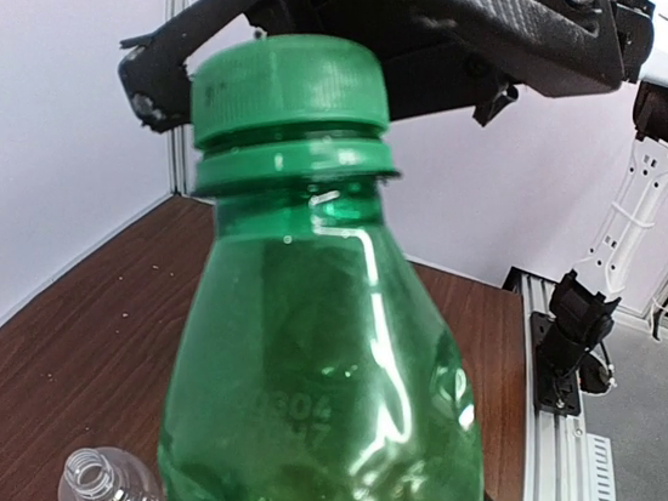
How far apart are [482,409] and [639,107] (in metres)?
0.395

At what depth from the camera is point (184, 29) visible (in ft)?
0.272

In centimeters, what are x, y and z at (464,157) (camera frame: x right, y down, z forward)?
(21.8, -15.8, 65.1)

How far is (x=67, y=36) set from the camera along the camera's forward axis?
18.26 inches

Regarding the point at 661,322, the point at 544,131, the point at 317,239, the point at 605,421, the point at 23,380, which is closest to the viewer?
the point at 317,239

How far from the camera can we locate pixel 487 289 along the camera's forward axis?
0.660 m

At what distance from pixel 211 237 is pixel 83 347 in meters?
0.304

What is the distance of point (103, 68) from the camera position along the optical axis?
55.8 cm

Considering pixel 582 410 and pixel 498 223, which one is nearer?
pixel 582 410

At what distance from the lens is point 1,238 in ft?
1.476

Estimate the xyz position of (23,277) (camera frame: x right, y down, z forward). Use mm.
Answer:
(-474, 33, 500)

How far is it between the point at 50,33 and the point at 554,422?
0.865 metres

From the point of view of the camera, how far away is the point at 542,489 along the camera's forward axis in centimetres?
35.5

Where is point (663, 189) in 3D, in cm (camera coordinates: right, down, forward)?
(34.4, -7.0, 32.9)

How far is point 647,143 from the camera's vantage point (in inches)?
13.28

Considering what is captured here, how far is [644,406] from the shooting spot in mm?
456

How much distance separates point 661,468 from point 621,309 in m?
0.350

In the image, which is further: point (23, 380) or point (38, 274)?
point (38, 274)

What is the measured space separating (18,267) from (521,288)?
832mm

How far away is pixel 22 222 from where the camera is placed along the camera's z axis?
48.2 cm

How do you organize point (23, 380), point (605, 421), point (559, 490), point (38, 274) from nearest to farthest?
point (559, 490), point (23, 380), point (605, 421), point (38, 274)

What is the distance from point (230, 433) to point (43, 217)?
2.116ft

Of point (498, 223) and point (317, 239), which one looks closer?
point (317, 239)
